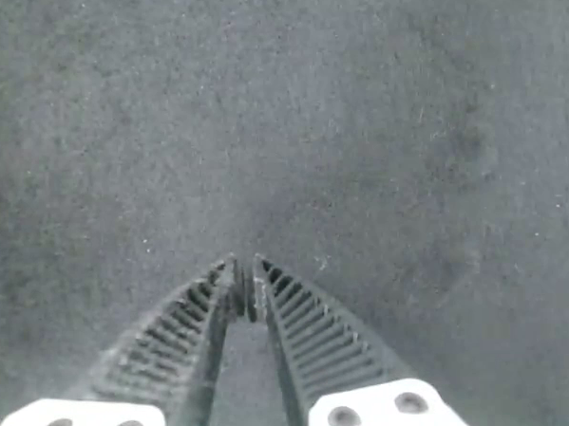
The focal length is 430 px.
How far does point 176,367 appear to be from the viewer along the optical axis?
0.278 ft

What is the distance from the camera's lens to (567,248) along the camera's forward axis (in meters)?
0.164

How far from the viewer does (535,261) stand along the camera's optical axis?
162 mm

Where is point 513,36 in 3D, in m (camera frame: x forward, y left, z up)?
(0.162, -0.085, 0.066)

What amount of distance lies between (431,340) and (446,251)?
0.104 ft

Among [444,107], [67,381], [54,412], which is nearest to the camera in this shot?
[54,412]

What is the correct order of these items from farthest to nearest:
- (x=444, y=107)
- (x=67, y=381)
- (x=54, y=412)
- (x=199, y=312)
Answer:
(x=444, y=107)
(x=67, y=381)
(x=199, y=312)
(x=54, y=412)

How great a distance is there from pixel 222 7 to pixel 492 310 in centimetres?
14.3

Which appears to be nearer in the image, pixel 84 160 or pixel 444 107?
pixel 84 160

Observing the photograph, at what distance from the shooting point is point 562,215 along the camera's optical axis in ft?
0.539

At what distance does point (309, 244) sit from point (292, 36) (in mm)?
72

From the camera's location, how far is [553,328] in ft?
0.534

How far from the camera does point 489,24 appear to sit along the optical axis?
16.1 cm

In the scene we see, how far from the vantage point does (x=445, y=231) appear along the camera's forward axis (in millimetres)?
156

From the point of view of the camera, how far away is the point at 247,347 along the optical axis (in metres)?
0.141

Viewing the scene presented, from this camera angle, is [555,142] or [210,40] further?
[555,142]

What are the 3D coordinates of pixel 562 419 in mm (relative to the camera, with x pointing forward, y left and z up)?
(163, -104, -77)

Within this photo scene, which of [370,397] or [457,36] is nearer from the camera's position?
[370,397]

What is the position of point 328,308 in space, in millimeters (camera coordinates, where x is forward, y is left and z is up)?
(102, -10, -23)

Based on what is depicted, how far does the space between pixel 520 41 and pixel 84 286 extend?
0.176 metres

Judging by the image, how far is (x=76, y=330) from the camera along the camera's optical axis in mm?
135

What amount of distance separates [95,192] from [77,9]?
59mm

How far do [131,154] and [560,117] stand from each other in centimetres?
15.7
